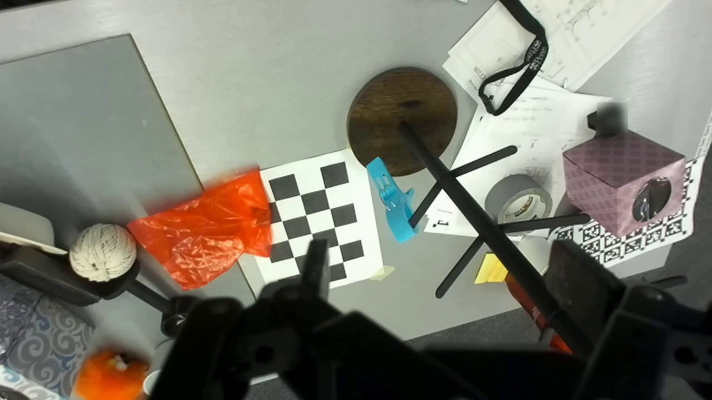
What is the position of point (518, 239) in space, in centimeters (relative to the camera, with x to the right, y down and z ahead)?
(32.0, 7.6, 80.9)

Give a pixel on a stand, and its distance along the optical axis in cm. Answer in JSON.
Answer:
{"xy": [473, 205], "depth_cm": 41.2}

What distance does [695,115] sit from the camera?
72.8 centimetres

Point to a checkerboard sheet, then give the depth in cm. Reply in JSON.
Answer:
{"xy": [316, 216], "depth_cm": 68.1}

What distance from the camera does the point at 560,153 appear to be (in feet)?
2.32

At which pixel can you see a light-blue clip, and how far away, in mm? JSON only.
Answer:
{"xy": [398, 209], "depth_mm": 480}

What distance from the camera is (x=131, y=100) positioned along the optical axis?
52.1 cm

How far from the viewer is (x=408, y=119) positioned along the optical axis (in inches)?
23.56

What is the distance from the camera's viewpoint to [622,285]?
123 mm

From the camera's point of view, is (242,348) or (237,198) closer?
(242,348)

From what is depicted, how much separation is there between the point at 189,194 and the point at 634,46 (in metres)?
0.71

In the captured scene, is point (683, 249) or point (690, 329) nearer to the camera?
point (690, 329)

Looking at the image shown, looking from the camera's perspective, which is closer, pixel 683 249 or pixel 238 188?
pixel 238 188

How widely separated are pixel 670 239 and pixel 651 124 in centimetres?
34.6

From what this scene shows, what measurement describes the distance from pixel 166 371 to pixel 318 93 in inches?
20.26

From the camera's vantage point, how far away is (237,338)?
0.10 meters

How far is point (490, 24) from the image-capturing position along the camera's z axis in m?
0.56

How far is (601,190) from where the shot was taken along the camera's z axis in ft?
2.11

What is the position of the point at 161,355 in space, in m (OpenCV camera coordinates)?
(-0.362, 0.286, 0.755)

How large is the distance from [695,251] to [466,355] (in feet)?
8.20
